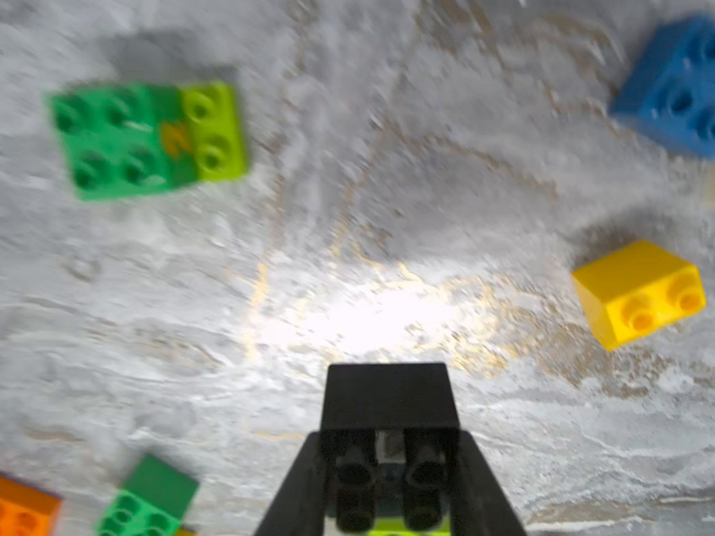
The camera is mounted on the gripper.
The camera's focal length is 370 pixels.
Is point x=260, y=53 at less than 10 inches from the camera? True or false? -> true
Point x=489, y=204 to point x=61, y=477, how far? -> about 10 inches
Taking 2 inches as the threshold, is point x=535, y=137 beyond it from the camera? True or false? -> true
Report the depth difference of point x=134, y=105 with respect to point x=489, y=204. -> about -1 inch
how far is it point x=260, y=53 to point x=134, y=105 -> about 2 inches
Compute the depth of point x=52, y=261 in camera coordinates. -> about 7 inches
